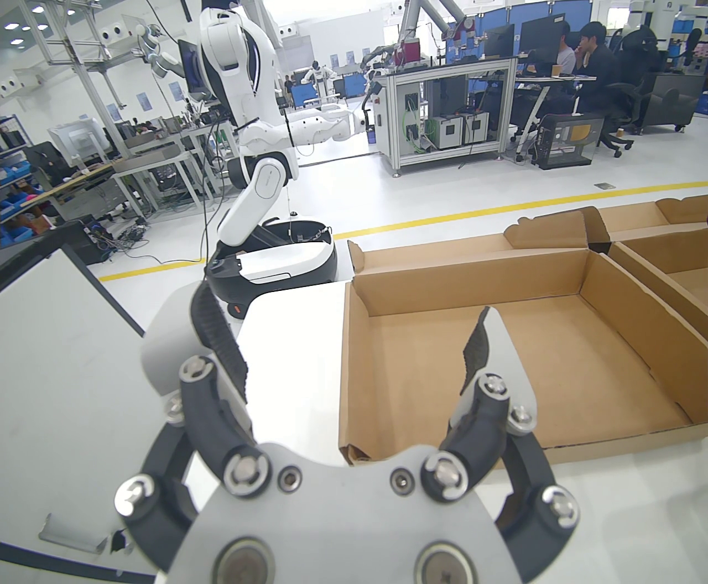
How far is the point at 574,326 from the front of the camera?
309 millimetres

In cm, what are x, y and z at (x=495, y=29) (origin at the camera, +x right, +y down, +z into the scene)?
(152.2, -268.8, 242.9)

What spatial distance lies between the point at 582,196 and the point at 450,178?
1.088 metres

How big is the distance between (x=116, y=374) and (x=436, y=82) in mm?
3496

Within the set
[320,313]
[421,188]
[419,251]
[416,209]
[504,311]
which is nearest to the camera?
[504,311]

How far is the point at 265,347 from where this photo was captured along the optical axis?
0.391m

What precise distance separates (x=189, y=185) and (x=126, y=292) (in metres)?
1.590

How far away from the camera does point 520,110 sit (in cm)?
257.4

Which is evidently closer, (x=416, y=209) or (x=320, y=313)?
(x=320, y=313)

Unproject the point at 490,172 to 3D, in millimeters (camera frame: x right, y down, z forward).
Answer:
(1430, -1202, 2536)

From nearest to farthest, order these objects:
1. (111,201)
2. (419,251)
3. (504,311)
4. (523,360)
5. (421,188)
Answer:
(523,360) < (504,311) < (419,251) < (421,188) < (111,201)

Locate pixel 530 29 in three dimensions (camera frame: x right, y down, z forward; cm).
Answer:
(172.4, -247.7, 218.6)

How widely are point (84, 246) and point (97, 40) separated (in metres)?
2.805

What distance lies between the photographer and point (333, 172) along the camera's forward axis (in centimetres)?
326.3

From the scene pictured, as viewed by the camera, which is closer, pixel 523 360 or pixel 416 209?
pixel 523 360

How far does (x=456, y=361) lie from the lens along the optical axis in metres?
0.305

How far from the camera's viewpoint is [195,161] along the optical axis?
10.096 feet

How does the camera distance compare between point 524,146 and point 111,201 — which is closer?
point 524,146

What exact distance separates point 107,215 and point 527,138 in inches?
213.68

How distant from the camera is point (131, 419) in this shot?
1.316 feet

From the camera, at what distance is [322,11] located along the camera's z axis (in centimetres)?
394.5

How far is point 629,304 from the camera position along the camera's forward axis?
269 mm

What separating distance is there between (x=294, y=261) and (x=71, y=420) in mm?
1072
